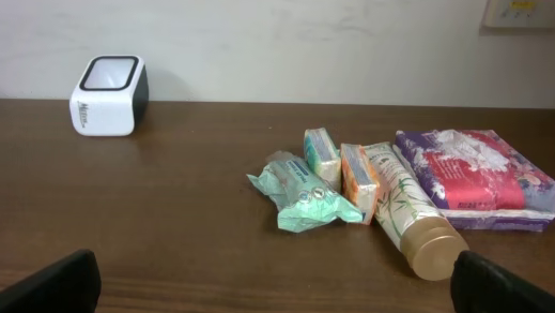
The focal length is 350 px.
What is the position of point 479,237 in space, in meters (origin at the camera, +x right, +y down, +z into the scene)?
(0.200, 0.080, 0.349)

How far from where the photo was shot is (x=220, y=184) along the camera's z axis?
413 millimetres

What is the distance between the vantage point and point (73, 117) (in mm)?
491

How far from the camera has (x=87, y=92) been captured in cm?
48.5

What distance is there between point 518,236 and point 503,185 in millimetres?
64

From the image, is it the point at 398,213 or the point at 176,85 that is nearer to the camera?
the point at 398,213

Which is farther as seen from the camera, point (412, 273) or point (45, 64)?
point (45, 64)

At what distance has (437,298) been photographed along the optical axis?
11.38 inches

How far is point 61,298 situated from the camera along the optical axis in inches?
3.14

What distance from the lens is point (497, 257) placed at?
0.33m

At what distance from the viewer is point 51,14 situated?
1.830 ft

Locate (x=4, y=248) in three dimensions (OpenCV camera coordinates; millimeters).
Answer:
(-256, 86, 321)

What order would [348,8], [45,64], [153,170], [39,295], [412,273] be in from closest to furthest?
1. [39,295]
2. [412,273]
3. [153,170]
4. [348,8]
5. [45,64]

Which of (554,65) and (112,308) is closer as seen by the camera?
(112,308)

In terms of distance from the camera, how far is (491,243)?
342 millimetres

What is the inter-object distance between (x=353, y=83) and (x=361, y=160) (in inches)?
11.59

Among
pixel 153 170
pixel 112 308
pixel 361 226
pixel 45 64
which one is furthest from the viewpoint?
pixel 45 64

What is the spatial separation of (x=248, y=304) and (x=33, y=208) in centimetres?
26.3

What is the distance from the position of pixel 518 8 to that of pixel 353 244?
1.622ft

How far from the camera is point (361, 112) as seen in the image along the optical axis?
1.984ft

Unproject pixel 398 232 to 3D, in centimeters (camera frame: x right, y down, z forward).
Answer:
(10.6, 6.6, 30.8)

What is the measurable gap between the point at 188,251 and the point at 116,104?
0.892 feet

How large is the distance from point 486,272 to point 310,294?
226mm
